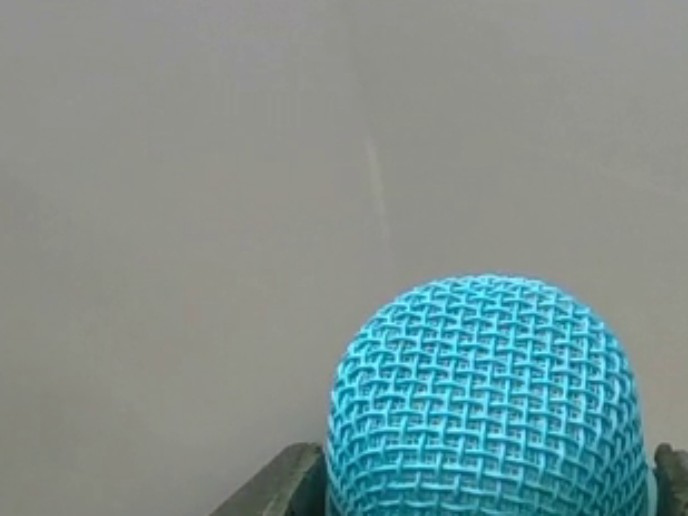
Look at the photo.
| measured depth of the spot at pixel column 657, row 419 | 0.591 m |
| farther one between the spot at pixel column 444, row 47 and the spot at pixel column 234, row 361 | the spot at pixel column 234, row 361 |
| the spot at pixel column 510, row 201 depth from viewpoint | 0.625 m |
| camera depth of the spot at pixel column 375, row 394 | 0.123 m |
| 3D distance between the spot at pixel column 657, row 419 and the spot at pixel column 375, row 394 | 0.515 m |
